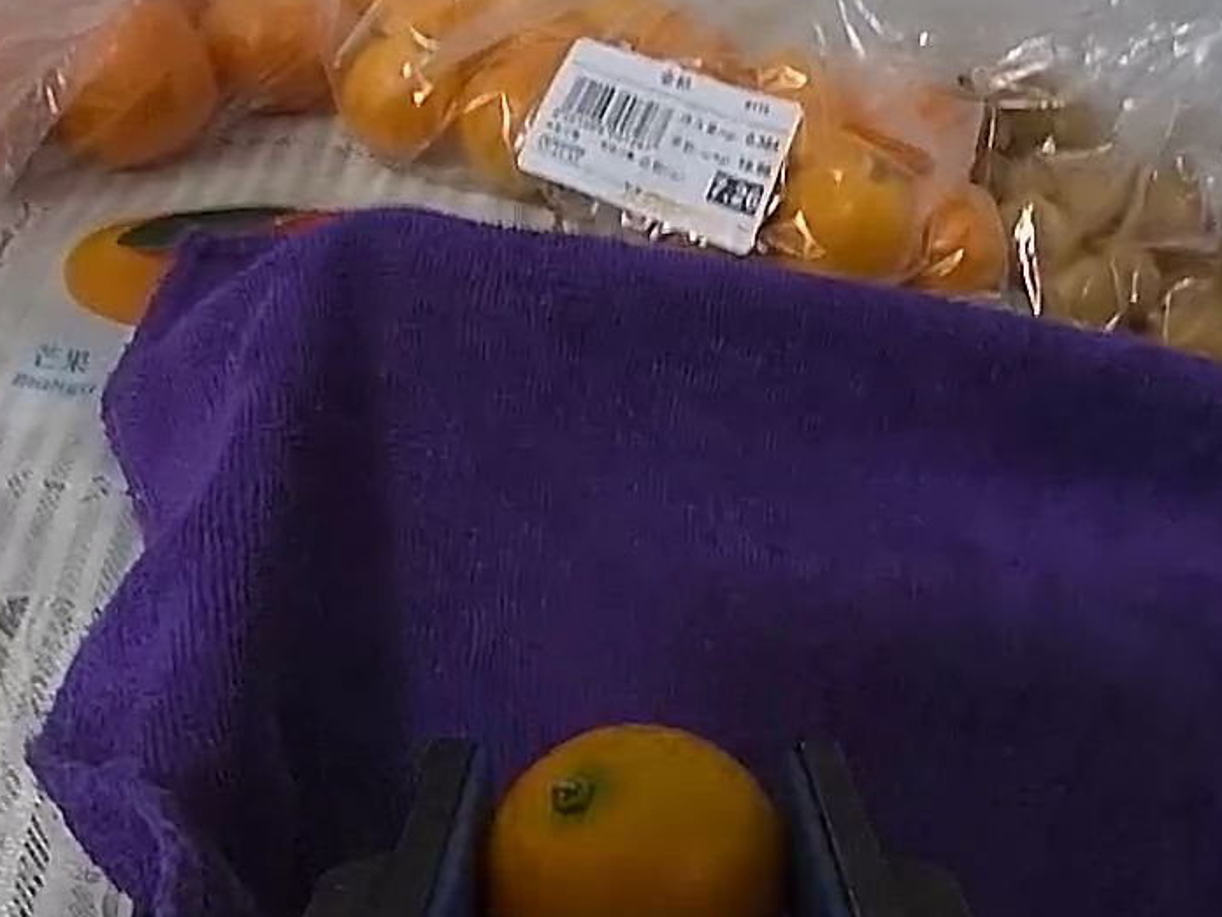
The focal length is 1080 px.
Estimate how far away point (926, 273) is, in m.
0.243
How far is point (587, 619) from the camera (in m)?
0.169
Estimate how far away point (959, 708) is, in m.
0.173
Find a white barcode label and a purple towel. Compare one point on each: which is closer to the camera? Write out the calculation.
White barcode label: at (662, 144), depth ≈ 23.6 cm
Purple towel: at (917, 545), depth ≈ 19.5 cm
Comparison: 19.5 < 23.6
Closer: purple towel
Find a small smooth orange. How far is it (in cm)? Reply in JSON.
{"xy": [636, 873], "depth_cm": 10.0}
